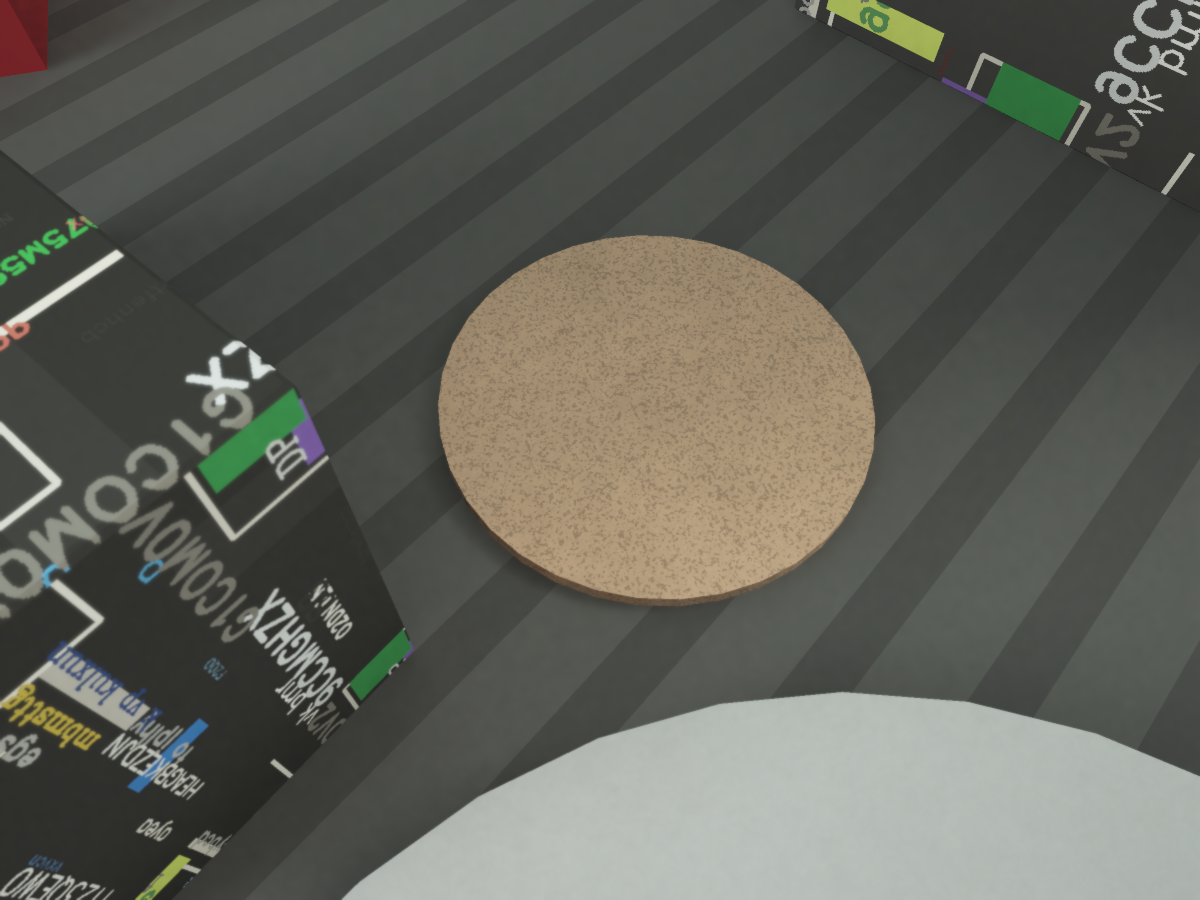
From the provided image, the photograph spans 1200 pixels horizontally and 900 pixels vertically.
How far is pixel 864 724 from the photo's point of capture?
16.7 centimetres

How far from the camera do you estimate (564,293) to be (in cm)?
23.7

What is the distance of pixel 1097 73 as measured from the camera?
25.6 cm

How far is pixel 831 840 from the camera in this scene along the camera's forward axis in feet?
0.53

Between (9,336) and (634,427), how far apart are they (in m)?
0.13

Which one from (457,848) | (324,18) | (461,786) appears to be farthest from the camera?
(324,18)

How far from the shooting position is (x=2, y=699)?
0.332ft

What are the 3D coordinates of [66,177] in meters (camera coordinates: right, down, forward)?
(-0.150, -0.076, 0.261)

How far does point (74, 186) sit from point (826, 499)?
0.22 m

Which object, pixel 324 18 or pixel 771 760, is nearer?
pixel 771 760

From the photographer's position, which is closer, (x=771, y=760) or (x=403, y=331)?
(x=771, y=760)

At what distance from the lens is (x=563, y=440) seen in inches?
8.45

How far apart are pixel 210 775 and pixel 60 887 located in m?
0.03

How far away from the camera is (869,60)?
29.5 cm

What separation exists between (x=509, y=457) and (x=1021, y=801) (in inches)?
4.82

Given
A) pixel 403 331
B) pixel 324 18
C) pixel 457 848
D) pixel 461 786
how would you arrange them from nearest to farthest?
pixel 457 848 < pixel 461 786 < pixel 403 331 < pixel 324 18

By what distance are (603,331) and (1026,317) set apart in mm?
111

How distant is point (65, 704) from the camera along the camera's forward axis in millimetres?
110

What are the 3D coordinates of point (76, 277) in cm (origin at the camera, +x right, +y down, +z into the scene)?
(-6.6, -2.2, 11.7)

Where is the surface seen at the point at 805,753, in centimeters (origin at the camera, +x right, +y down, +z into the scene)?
(3.7, 5.4, 16.6)

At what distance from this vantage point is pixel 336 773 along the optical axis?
17.9 cm

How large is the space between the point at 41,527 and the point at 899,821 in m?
0.14

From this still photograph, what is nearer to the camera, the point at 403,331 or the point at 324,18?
the point at 403,331
